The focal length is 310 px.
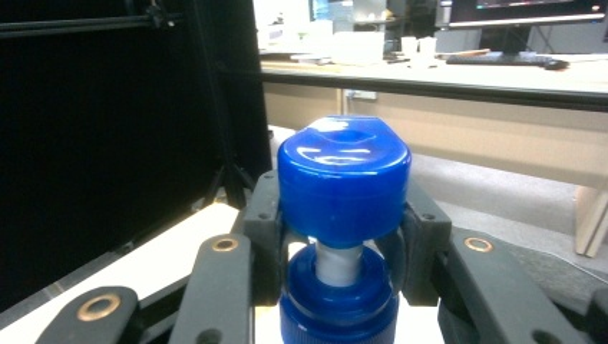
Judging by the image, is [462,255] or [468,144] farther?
[468,144]

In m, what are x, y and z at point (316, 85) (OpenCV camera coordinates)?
(0.050, -0.332, 1.176)

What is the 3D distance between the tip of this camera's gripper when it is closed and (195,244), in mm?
564

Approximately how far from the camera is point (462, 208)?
170.1cm

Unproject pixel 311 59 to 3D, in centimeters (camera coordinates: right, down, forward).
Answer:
(5.1, -63.5, 173.5)

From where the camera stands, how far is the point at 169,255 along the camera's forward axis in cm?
59.1

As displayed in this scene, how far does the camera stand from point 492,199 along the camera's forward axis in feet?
5.737

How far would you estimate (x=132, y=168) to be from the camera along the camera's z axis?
1320mm

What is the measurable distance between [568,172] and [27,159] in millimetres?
2023

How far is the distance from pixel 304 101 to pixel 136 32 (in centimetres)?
91.3

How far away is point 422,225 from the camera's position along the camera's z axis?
0.253 ft

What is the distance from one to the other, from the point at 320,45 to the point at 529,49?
3.768ft

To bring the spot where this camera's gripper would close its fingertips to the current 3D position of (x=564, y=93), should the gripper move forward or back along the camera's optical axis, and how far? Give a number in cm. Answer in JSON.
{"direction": "forward", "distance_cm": 67.2}

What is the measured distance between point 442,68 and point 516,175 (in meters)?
1.019

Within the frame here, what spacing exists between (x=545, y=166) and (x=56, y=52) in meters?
1.898

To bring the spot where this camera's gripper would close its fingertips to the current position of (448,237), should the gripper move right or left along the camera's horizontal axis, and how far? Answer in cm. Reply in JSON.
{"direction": "right", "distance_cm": 2.7}

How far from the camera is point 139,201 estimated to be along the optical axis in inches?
54.55

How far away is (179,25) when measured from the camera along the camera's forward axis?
1315mm

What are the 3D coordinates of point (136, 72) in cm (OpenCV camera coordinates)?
(-66.3, -40.4, 123.7)

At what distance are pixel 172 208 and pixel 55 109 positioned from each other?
0.641 m

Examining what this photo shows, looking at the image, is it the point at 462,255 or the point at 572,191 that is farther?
the point at 572,191

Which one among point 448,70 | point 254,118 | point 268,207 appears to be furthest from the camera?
point 254,118

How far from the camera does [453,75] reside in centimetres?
115.5

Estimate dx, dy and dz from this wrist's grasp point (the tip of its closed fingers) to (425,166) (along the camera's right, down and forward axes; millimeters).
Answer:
(828, -51, 2014)

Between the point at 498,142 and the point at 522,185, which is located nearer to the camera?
the point at 498,142

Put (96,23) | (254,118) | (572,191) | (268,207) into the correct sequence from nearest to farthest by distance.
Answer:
(268,207) < (96,23) < (254,118) < (572,191)

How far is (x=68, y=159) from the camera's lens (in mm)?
1132
